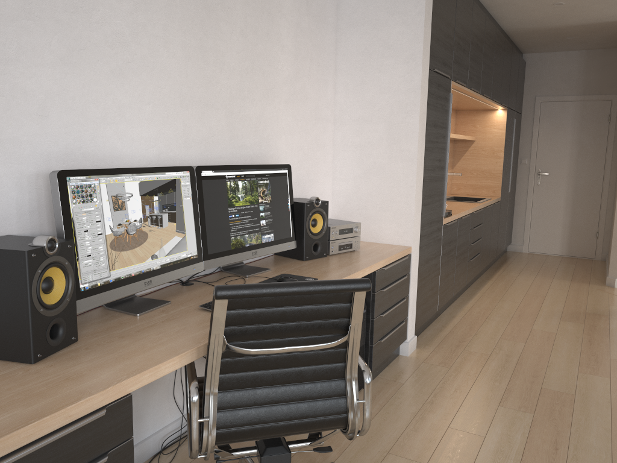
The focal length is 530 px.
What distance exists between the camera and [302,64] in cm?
323

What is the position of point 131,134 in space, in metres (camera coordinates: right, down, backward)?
(-0.70, -0.39, -2.12)

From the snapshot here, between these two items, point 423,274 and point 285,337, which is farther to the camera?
point 423,274

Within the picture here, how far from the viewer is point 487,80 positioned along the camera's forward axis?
5.12 m

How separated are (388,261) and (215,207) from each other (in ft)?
3.88

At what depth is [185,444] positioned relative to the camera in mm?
2483

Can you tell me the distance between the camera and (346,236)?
3221 mm

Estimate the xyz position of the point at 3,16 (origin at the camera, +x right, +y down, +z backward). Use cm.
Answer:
(-93, -66, -164)

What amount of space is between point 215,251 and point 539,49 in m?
6.12

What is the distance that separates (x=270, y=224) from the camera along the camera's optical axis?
9.07 feet

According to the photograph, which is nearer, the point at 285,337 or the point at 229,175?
the point at 285,337

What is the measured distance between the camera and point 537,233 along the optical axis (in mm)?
7391

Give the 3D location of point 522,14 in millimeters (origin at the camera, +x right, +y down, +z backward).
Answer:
(2071, -2100, -5180)

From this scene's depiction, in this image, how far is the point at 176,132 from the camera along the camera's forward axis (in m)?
2.34

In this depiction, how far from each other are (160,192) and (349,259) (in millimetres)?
1283

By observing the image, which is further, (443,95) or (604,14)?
(604,14)

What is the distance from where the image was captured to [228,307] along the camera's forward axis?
152cm

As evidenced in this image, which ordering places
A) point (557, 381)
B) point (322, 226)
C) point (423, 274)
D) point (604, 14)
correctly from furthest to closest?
point (604, 14) → point (423, 274) → point (557, 381) → point (322, 226)

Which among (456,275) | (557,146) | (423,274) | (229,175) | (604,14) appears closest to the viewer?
(229,175)

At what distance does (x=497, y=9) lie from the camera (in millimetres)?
5028

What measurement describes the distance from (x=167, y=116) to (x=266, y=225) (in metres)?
0.75

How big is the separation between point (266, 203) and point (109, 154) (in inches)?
35.1

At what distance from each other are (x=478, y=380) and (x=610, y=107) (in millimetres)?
5155
